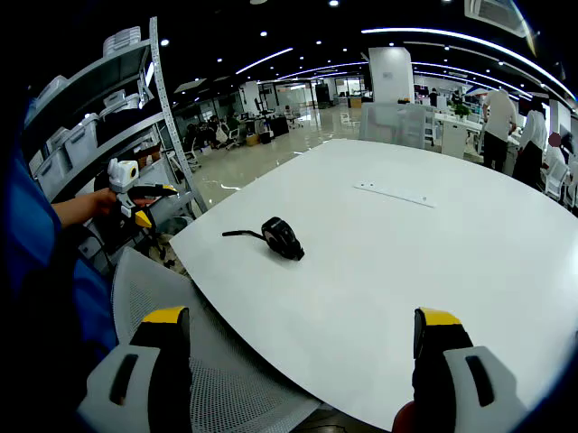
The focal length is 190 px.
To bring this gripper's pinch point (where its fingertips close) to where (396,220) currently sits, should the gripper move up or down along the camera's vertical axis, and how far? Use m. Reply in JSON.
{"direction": "up", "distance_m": 0.065}

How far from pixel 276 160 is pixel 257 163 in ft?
1.259

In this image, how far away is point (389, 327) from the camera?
0.268 metres

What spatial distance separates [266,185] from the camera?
2.611 ft

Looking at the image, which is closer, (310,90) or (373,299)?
(373,299)

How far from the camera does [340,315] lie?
0.312m

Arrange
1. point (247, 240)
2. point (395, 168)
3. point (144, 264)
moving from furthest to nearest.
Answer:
point (395, 168) → point (247, 240) → point (144, 264)

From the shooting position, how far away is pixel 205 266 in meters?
0.475

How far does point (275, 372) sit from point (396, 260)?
33.7 cm

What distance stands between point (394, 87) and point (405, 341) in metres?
6.071

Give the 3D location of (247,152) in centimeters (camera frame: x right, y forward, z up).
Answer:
(-121.8, 442.1, 172.5)

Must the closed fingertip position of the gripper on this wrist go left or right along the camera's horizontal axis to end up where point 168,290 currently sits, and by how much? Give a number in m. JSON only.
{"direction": "left", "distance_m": 0.276}

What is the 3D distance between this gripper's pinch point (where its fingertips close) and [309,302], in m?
0.241

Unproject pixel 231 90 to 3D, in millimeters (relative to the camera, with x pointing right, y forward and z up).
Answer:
(-2314, 5419, 4697)

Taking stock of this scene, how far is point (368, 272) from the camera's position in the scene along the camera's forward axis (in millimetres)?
373

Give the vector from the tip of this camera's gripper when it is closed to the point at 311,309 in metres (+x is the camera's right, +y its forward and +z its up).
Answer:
(0.024, 0.207, -0.104)

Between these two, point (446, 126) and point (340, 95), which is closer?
point (446, 126)

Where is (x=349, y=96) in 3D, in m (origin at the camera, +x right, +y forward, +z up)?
(1.853, 5.424, 4.349)

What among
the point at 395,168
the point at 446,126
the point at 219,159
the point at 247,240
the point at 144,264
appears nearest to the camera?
the point at 144,264

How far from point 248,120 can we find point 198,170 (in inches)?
81.81

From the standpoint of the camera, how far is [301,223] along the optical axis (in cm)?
54.9

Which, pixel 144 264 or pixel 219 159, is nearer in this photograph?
pixel 144 264

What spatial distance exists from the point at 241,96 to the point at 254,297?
6921 millimetres

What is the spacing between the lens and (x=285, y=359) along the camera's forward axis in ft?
0.857

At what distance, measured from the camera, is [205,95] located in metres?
5.152

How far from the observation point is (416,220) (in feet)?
1.514

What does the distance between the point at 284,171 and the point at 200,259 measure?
55.9cm
